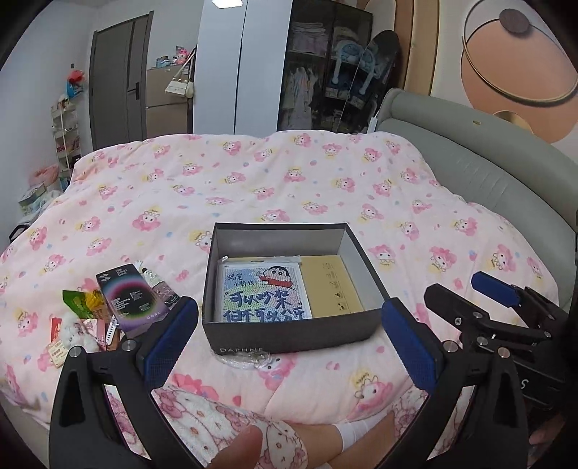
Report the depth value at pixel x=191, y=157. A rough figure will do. 33 in.
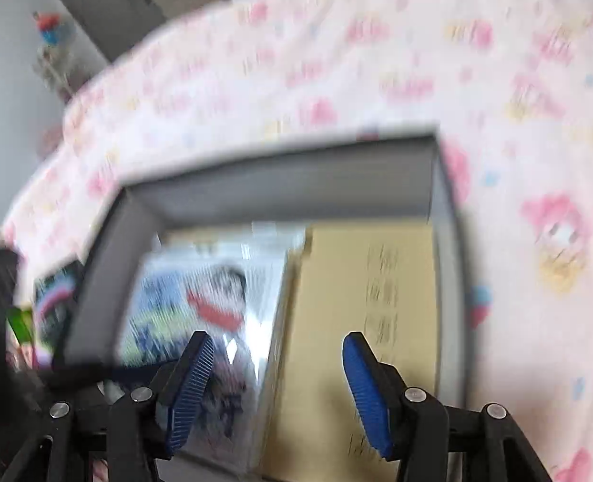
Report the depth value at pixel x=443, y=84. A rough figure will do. 13 in.
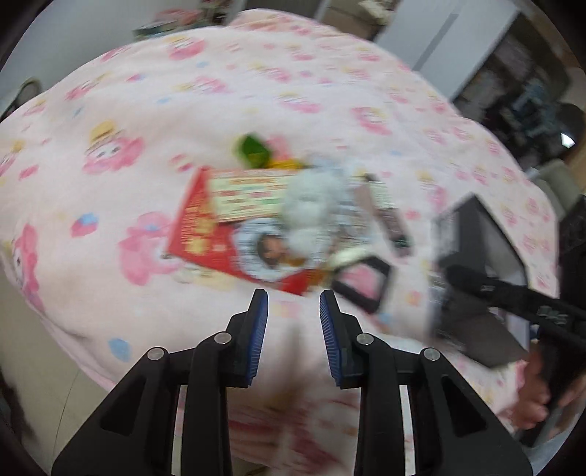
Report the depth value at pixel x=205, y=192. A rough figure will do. 7 in.
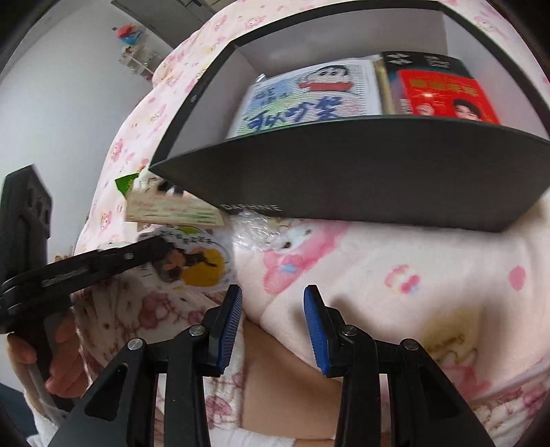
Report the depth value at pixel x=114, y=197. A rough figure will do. 18 in.
